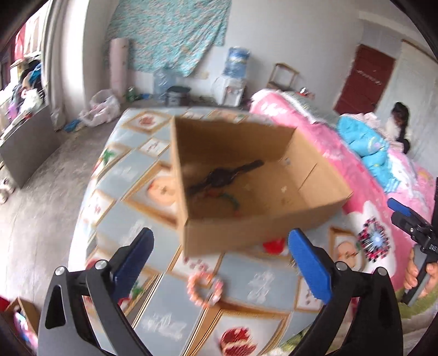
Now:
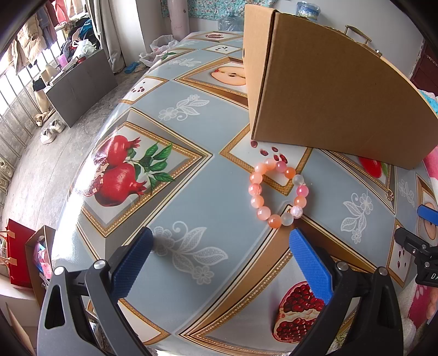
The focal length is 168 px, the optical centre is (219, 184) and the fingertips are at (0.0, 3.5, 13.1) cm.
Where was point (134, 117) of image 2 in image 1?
[102, 243]
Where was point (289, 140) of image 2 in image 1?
[208, 251]
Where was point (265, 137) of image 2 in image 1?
[192, 256]
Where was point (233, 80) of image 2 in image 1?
[165, 199]
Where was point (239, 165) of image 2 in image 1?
[180, 278]
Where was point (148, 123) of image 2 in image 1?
[114, 249]
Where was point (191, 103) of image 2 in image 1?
[139, 230]
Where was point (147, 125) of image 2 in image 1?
[114, 251]
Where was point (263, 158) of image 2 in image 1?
[193, 271]
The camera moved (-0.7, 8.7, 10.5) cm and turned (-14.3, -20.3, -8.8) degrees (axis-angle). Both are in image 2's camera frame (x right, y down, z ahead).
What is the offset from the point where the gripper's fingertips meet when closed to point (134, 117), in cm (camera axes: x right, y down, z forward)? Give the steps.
In image 1: (102, 243)
Lens distortion: too large to triangulate
Depth: about 16.8 cm
Right of the camera: about -9.9 cm
Down from the camera: about -7.8 cm
Offset = (right, down, depth) - fingertips = (-9.9, -7.8, 16.8) - (0.0, 3.5, 13.1) = (-9.9, -11.3, 3.7) cm
Between the fingers? no
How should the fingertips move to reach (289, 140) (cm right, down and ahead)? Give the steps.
In image 1: (208, 251)
Lens distortion: too large to triangulate
Depth: about 14.2 cm
Right of the camera: about 6.4 cm
Down from the camera: about -4.1 cm
Offset = (right, down, depth) - fingertips = (6.4, -4.1, 14.2) - (0.0, 3.5, 13.1) = (6.4, -7.6, 1.1) cm
Between the fingers? no
